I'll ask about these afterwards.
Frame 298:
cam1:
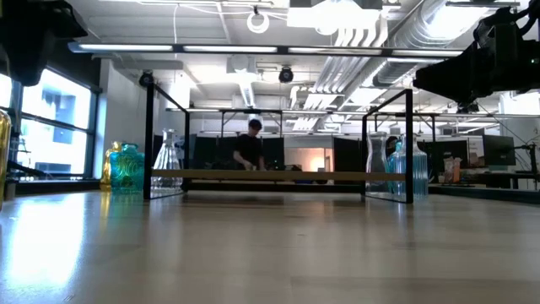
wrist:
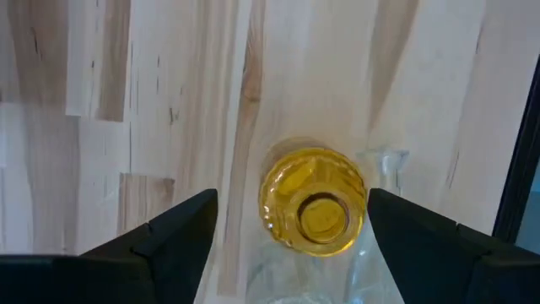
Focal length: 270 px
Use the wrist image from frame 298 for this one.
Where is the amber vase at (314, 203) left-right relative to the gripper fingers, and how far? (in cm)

Right by 1.1 cm.

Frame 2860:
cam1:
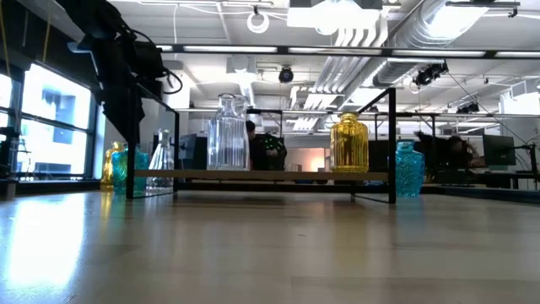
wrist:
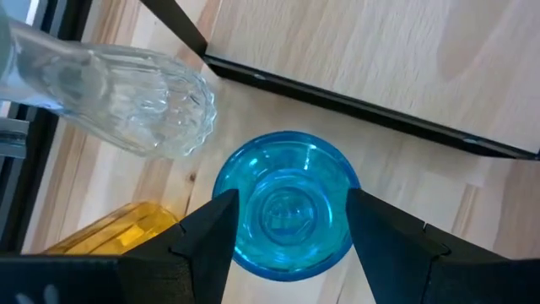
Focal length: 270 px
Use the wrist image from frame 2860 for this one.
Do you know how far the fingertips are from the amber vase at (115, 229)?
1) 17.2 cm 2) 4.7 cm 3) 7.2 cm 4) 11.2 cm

4

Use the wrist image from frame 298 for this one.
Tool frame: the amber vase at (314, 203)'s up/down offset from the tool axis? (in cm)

Down by 1.4 cm.

